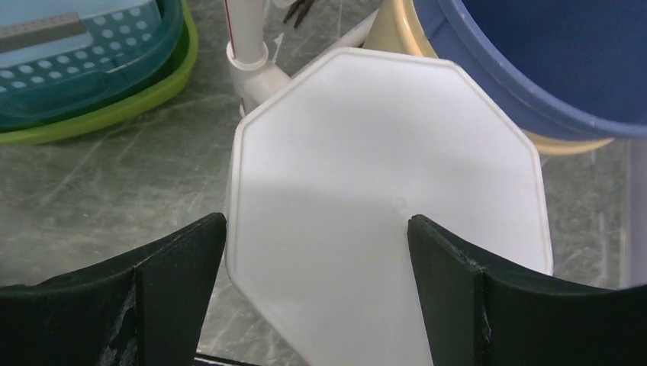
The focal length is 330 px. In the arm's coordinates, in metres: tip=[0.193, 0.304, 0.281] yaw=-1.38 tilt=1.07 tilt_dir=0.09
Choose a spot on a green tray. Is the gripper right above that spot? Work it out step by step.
Green tray: pixel (61, 130)
Going straight down, the gripper lands at: (316, 223)
Offset right in the image ≈ -0.233 m
Offset up in the image ≈ 0.104 m
Image right, in the arm's axes = (cos(yaw), sin(yaw)) = (cos(-1.38), sin(-1.38)) = (0.190, -0.982)
Image up, in the arm's axes = (-sin(yaw), cos(yaw)) = (0.982, 0.190)
Move = offset right · image right + offset up · image up = -0.233 · (0.190, -0.982) + 0.104 · (0.982, 0.190) = (0.058, 0.249) m
New position = tip + move = (0.193, 0.304) + (0.058, 0.249) = (0.251, 0.553) m
Length of the move = √(0.058² + 0.249²) = 0.256 m
Lined up (within 0.02 m)? 0.256 ≥ 0.02, so no
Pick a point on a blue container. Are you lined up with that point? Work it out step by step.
Blue container: pixel (551, 53)
Going straight down, the gripper lands at: (316, 223)
Offset right in the image ≈ 0.282 m
Offset up in the image ≈ 0.201 m
Image right, in the arm's axes = (cos(yaw), sin(yaw)) = (cos(-1.38), sin(-1.38)) = (0.190, -0.982)
Image up, in the arm's axes = (-sin(yaw), cos(yaw)) = (0.982, 0.190)
Move = offset right · image right + offset up · image up = 0.282 · (0.190, -0.982) + 0.201 · (0.982, 0.190) = (0.251, -0.239) m
New position = tip + move = (0.193, 0.304) + (0.251, -0.239) = (0.444, 0.065) m
Length of the move = √(0.251² + (-0.239)²) = 0.347 m
Lined up (within 0.02 m)? 0.347 ≥ 0.02, so no
